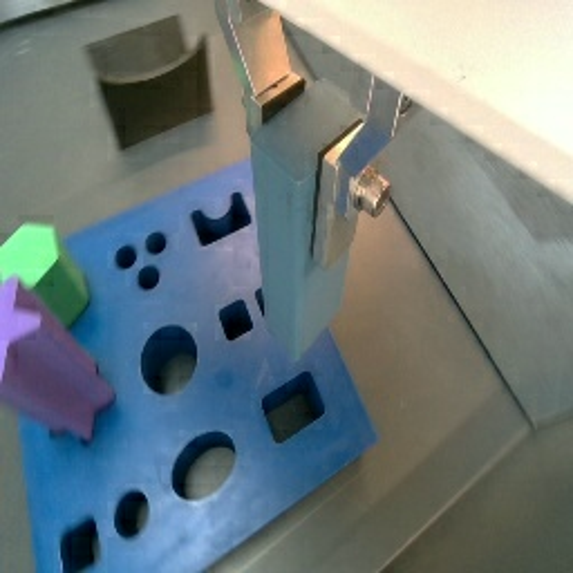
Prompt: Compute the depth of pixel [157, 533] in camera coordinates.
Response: roughly 22.8 cm

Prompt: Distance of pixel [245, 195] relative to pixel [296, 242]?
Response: roughly 20.2 cm

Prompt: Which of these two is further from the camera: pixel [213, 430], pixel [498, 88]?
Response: pixel [213, 430]

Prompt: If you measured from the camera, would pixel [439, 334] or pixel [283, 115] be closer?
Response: pixel [283, 115]

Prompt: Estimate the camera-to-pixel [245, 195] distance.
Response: roughly 33.2 cm

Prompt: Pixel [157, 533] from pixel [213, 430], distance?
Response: roughly 6.0 cm

